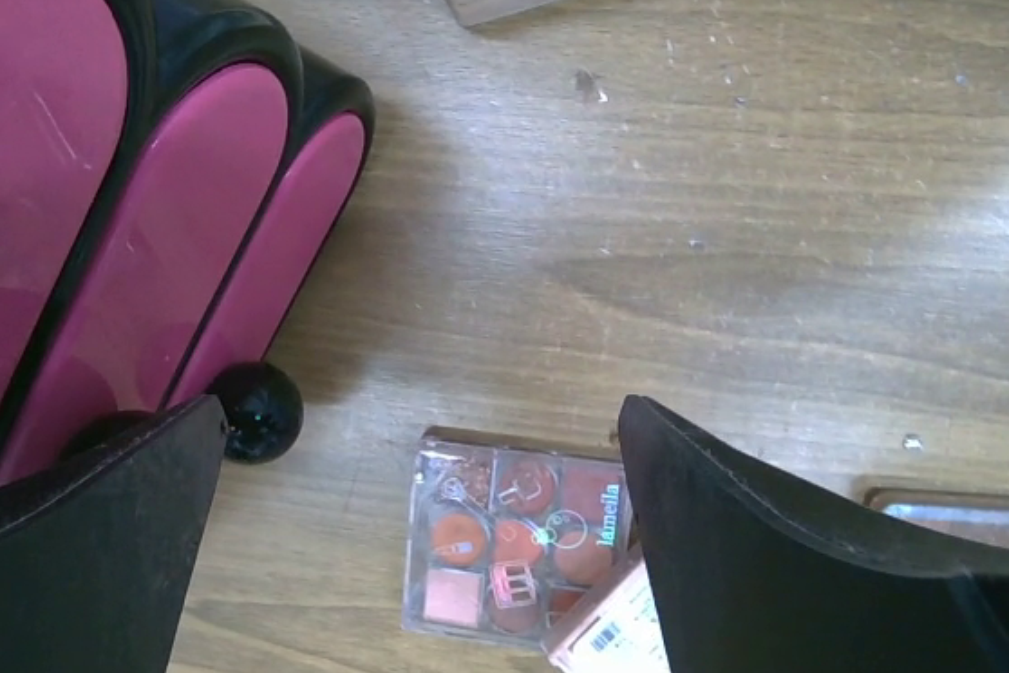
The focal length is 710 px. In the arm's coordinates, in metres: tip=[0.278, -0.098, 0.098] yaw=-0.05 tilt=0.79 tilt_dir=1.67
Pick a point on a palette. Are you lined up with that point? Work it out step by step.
Palette: at (519, 527)
Spot straight below the gripper: (468, 360)
Error right in the picture ≈ 0.017 m
Error up in the picture ≈ -0.054 m
Picture right, in the arm's axes = (cos(yaw), sin(yaw)) = (cos(-0.05), sin(-0.05)) = (0.999, -0.050)
Picture up, in the arm's axes = (-sin(yaw), cos(yaw)) = (0.050, 0.999)
Move = error right × picture right + error up × picture up = 0.017 × (0.999, -0.050) + (-0.054) × (0.050, 0.999) = (0.014, -0.055) m
Goal = tip + move = (0.278, -0.098) + (0.014, -0.055) = (0.292, -0.153) m
Distance to move = √(0.014² + (-0.055)²) = 0.057 m
Lined up (within 0.02 m)? 0.057 ≥ 0.02, so no
